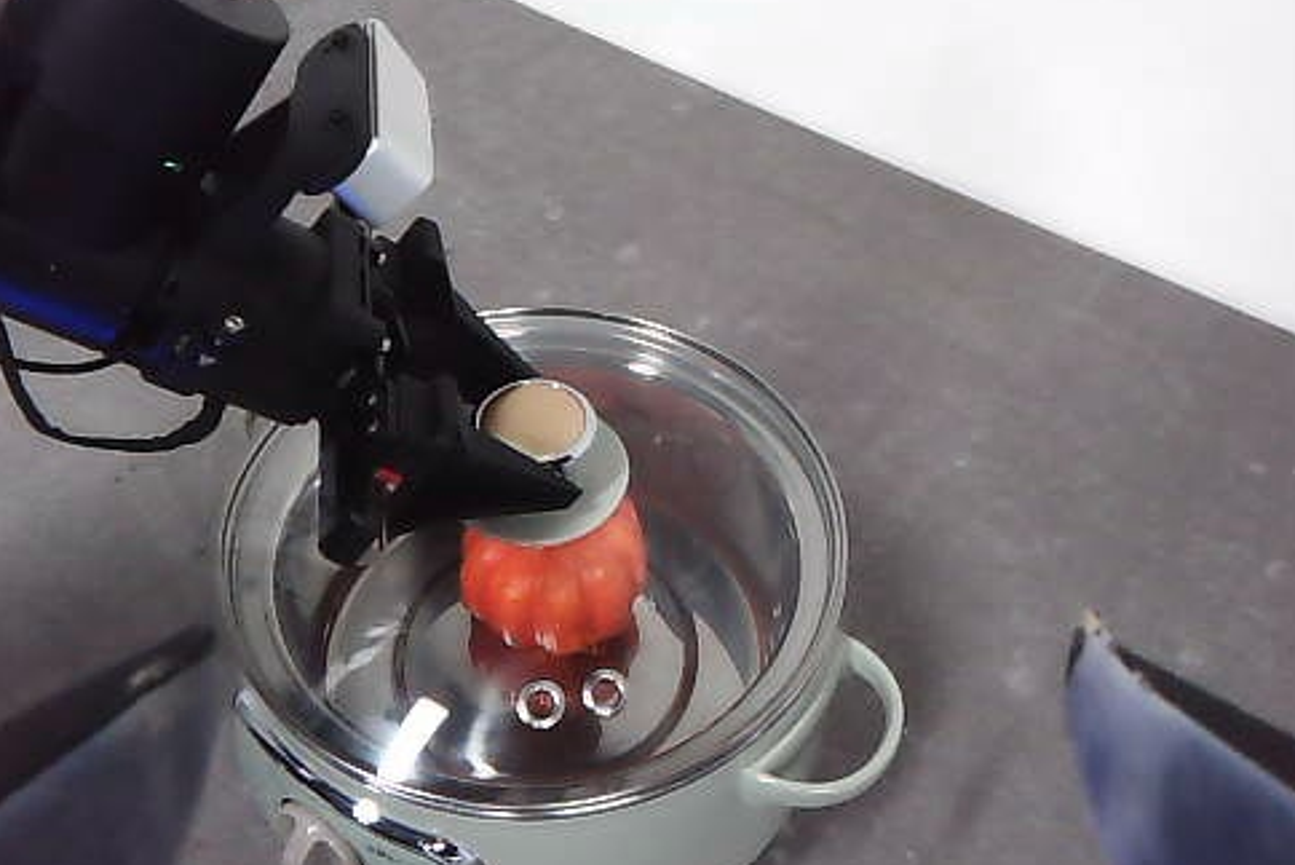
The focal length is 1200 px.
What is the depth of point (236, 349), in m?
0.36
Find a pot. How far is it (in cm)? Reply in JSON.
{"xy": [488, 820], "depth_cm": 39.2}
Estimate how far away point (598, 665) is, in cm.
52.4
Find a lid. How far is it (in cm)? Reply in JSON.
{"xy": [370, 660], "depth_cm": 54.5}
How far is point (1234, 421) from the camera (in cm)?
71.3
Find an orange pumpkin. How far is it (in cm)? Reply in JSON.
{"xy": [560, 598], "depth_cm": 49.5}
